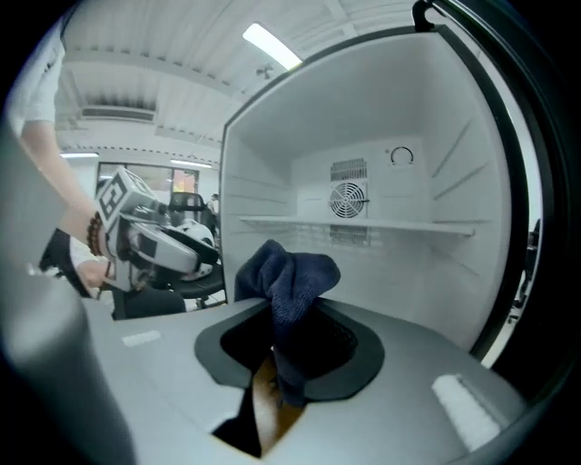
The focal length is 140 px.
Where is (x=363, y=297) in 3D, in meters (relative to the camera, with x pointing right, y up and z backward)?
(0.169, -0.160, -0.286)

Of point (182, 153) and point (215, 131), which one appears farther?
point (182, 153)

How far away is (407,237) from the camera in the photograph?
0.743 ft

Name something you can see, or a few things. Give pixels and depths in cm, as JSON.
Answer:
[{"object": "dark blue bunched cloth", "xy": [286, 277], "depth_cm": 9.7}]

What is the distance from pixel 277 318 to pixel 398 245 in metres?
0.28

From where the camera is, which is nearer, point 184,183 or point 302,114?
point 302,114

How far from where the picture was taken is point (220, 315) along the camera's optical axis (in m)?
0.07

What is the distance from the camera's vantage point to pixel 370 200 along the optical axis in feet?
0.88

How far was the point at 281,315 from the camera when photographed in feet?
0.27

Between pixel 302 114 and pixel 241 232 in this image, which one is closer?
pixel 302 114

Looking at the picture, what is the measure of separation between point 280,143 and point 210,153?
409.2 cm

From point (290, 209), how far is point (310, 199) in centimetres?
6.7

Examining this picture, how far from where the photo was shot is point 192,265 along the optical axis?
5.21 inches

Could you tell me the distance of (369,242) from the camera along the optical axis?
282 mm

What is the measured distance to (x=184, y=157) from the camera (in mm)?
3117

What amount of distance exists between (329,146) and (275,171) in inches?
6.10

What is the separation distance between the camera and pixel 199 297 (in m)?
0.80

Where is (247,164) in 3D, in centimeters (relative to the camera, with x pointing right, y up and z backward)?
(-10.5, 15.1, -29.2)
